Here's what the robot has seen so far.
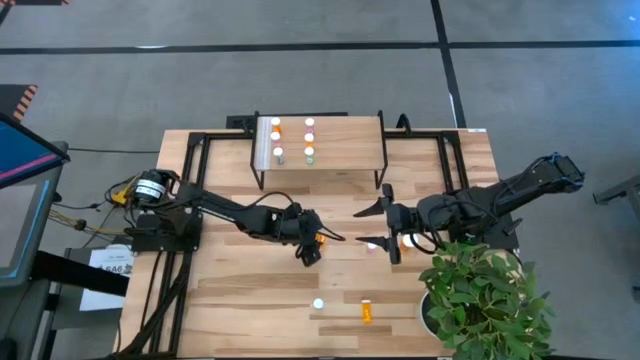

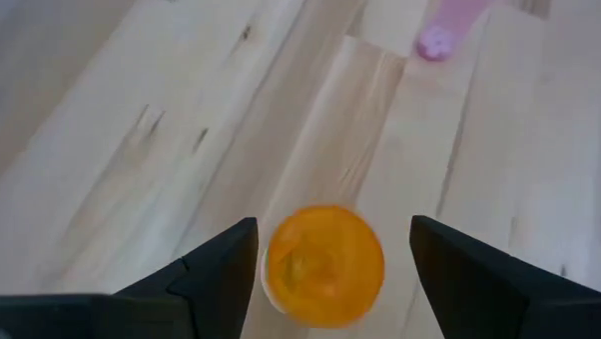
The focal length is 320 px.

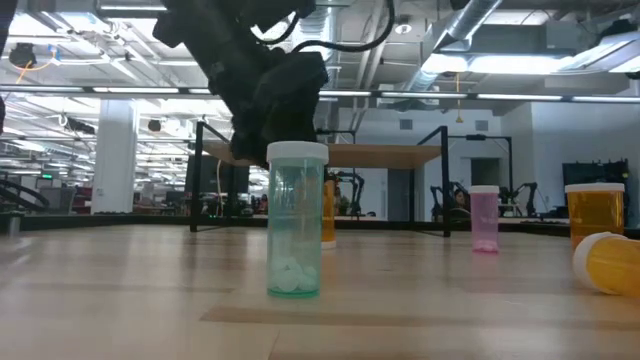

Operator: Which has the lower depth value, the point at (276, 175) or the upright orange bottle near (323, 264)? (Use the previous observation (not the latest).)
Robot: The upright orange bottle near (323, 264).
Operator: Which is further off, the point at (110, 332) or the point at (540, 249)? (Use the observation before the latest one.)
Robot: The point at (540, 249).
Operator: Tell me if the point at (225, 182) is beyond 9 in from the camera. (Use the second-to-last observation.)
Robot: No.
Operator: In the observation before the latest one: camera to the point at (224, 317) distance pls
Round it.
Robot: 3 in.
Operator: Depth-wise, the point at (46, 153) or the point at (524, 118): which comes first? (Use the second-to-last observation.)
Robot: The point at (46, 153).
